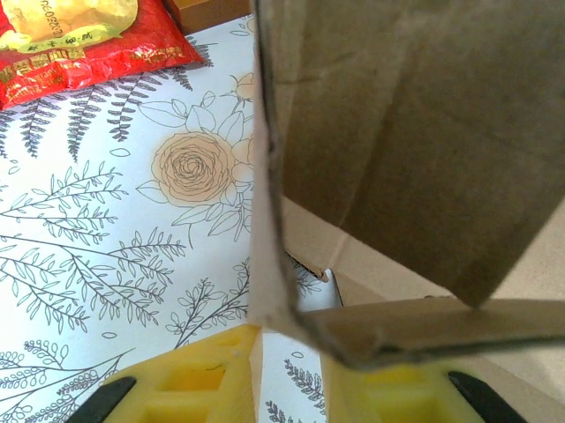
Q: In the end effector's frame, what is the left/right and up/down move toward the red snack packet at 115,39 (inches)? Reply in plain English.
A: 3.4in left and 3.0in up to line up with the red snack packet at 115,39.
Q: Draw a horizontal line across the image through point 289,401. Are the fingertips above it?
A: Yes.
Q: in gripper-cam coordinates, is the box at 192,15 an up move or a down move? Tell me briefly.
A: Up, as the camera sees it.
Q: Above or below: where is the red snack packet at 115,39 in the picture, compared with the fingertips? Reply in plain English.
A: In the picture, the red snack packet at 115,39 is above the fingertips.
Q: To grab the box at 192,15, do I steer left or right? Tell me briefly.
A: Left, judging by the image.
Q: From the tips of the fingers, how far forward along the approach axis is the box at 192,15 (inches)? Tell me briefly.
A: 5.7in.
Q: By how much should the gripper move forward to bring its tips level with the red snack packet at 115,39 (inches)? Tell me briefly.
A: Around 4.6in forward.
